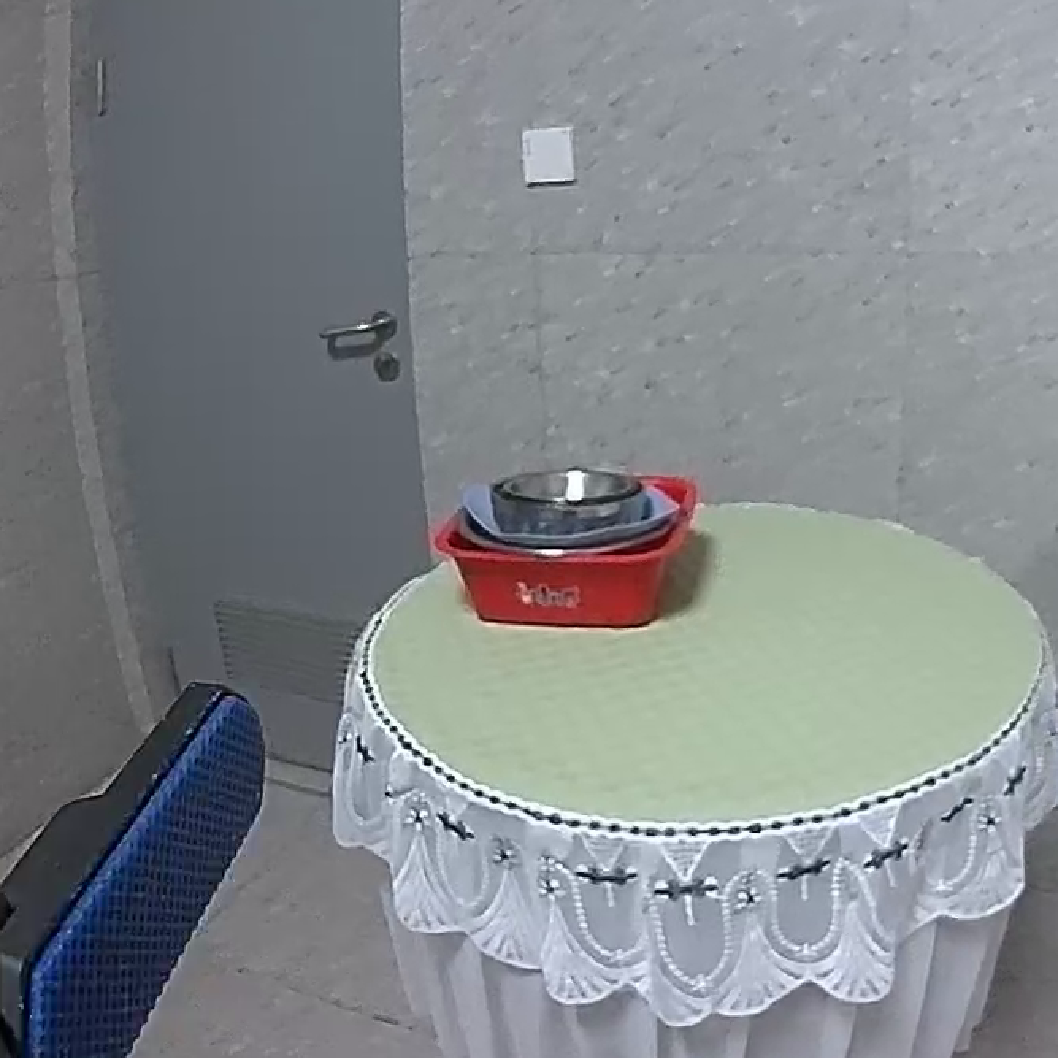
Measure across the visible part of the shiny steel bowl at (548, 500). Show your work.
True span: about 14.2 cm
Opposite edges: (495, 510), (645, 493)
Span in the image = sqrt((645 - 495)^2 + (510 - 493)^2) = 151 px
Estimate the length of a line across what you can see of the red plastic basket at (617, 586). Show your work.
True span: about 20.2 cm
Opposite edges: (465, 585), (683, 543)
Span in the image = sqrt((683 - 465)^2 + (585 - 543)^2) = 222 px
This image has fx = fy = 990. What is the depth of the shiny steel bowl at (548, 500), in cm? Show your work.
Depth = focal length * true span / span in the image = 990 * 14.2 / 151 = 93.1 cm
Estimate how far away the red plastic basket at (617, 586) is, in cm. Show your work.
Depth = focal length * true span / span in the image = 990 * 20.2 / 222 = 90.1 cm
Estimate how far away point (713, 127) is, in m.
1.543
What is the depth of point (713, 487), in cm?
168.9
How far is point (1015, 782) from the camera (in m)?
0.666
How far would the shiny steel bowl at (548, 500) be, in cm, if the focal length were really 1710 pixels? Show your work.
Depth = focal length * true span / span in the image = 1710 * 14.2 / 151 = 160.8 cm
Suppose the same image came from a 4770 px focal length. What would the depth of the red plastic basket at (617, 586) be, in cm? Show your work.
Depth = focal length * true span / span in the image = 4770 * 20.2 / 222 = 434.0 cm
